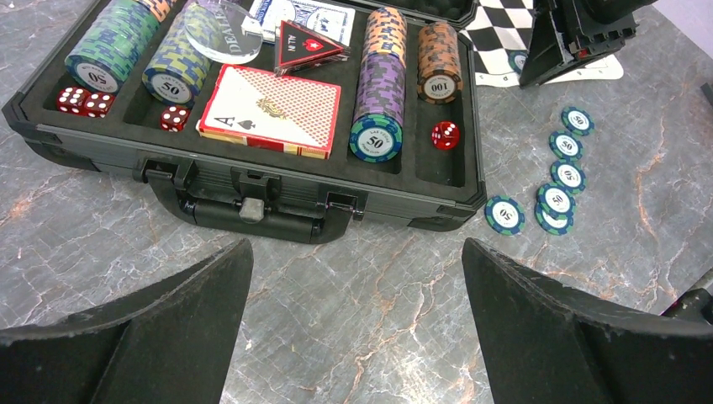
Considering the red die seen at <444, 134> and the red card deck seen at <271, 113>, the one nearest the gripper tips turns out to be the red card deck.
The TCP must translate sideways to align with the black case seen at <224, 184>, by 9.7 centimeters to the left.
Projected onto the approach axis, the distance from the fingertips to the black case seen at <224, 184> comes to 9.7 centimeters.
